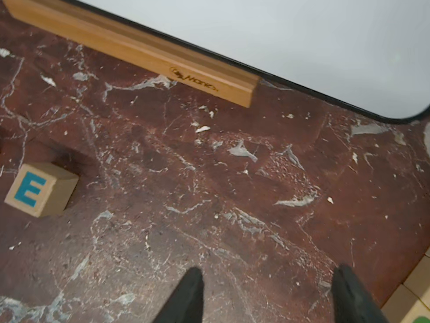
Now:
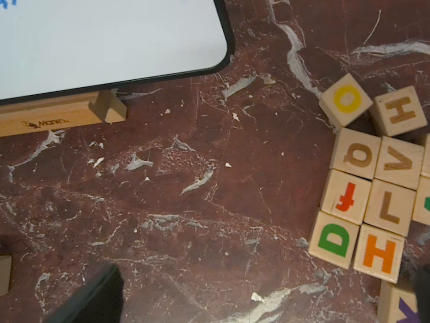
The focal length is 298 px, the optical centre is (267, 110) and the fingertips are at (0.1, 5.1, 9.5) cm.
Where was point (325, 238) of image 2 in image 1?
out of view
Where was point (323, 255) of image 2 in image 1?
out of view
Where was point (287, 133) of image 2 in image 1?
[397, 199]
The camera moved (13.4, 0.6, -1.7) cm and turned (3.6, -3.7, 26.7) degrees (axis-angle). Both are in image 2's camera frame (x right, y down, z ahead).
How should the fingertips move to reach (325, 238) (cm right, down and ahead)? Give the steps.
Same point in image 1: out of view, so can't triangulate
Depth by eye ≈ 21.3 cm
Right of the camera ≈ 4.2 cm
Down from the camera ≈ 8.6 cm
From the fingertips = (right, down, depth) - fingertips = (4.2, 8.6, 21.3) - (0.1, 5.1, 9.5) = (4.1, 3.5, 11.8) cm
If I closed now, would that point be between the fingertips? no
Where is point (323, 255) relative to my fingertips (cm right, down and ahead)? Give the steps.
Same point in image 1: out of view, so can't triangulate
Depth by eye ≈ 21.1 cm
Right of the camera ≈ 4.0 cm
Down from the camera ≈ 9.6 cm
From the fingertips = (right, down, depth) - fingertips = (4.0, 9.6, 21.1) - (0.1, 5.1, 9.5) = (3.9, 4.5, 11.6) cm
If I closed now, would that point be between the fingertips? no
